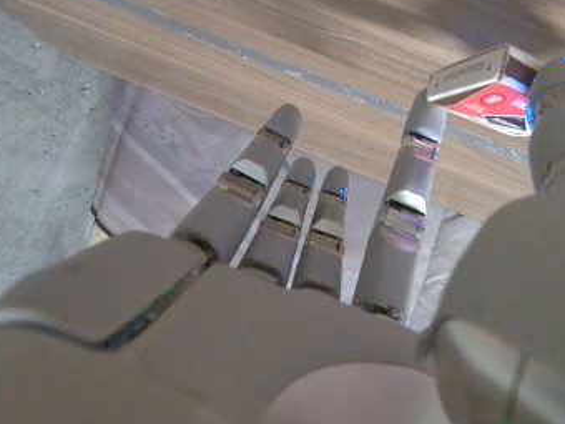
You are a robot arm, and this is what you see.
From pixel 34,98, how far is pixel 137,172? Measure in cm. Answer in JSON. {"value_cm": 15.6}
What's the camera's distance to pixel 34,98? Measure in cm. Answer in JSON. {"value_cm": 56.1}
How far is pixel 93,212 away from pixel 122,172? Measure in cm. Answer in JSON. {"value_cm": 7.2}
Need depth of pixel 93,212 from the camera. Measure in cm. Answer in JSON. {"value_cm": 59.5}
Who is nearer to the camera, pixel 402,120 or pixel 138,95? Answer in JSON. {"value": "pixel 402,120"}
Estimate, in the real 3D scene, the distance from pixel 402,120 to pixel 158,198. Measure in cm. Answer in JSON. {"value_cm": 39.1}
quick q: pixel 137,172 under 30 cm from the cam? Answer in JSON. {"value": false}
